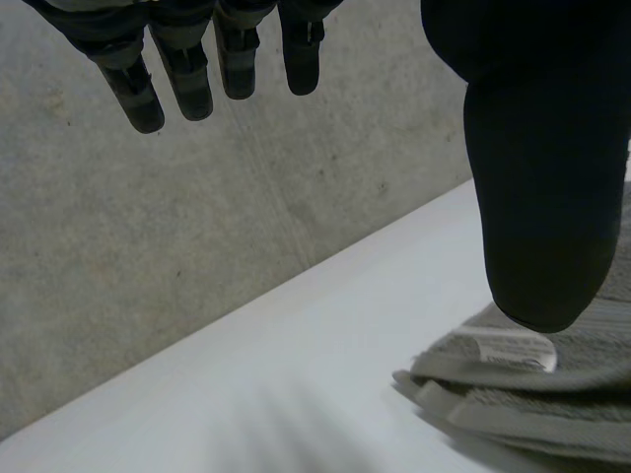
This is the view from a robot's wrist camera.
Who's closer to the camera, the point at (391,452) or the point at (227,398)? Format: JSON -> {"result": "point at (391,452)"}
The point at (36,420) vs the point at (373,104), which is nearer the lens? Format: JSON -> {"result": "point at (36,420)"}
What is the distance between the camera and the point at (112,127) in cm? Format: JSON -> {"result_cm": 58.8}
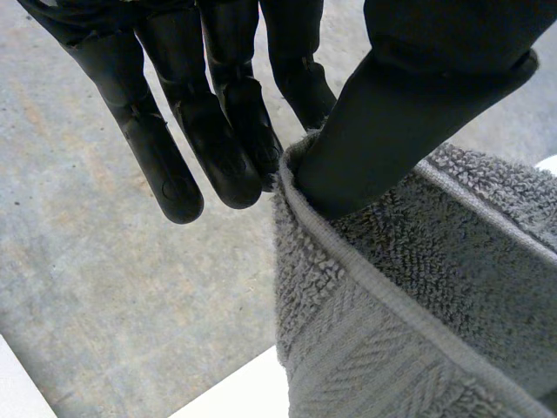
What is the distance between the camera and the point at (137,252) in cm? Format: JSON -> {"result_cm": 62.8}
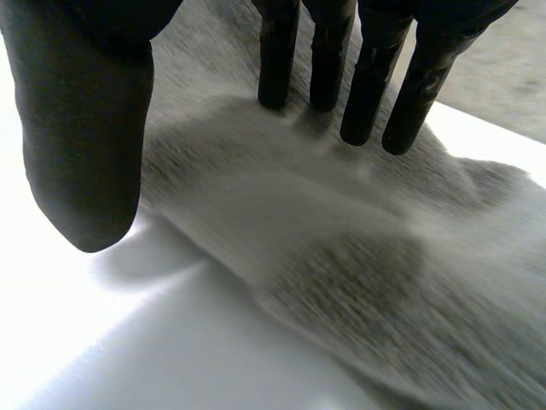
What is the distance between the camera and the point at (510,90) in cm? Format: JSON -> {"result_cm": 55.5}
